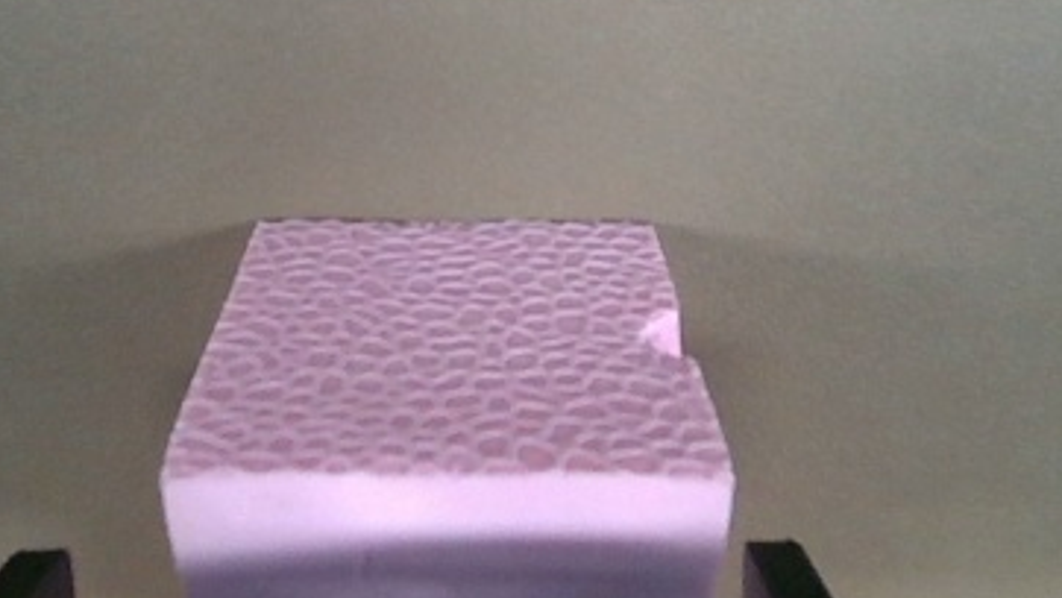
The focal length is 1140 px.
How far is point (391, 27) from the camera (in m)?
0.16
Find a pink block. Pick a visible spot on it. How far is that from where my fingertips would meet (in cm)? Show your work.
Where the fingertips would meet: at (413, 561), depth ≈ 16.4 cm
Pink block: at (450, 555), depth ≈ 11.8 cm
Ahead = object depth - fingertip depth = 11.8 - 16.4 = -4.6 cm
Right of the fingertips ≈ 0.7 cm
Down from the fingertips ≈ -1.7 cm
Total distance = sqrt(ahead^2 + right^2 + down^2) = sqrt((-4.6)^2 + 0.7^2 + (-1.7)^2) = 5.0 cm
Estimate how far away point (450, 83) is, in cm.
16.2
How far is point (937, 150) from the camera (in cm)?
16.7
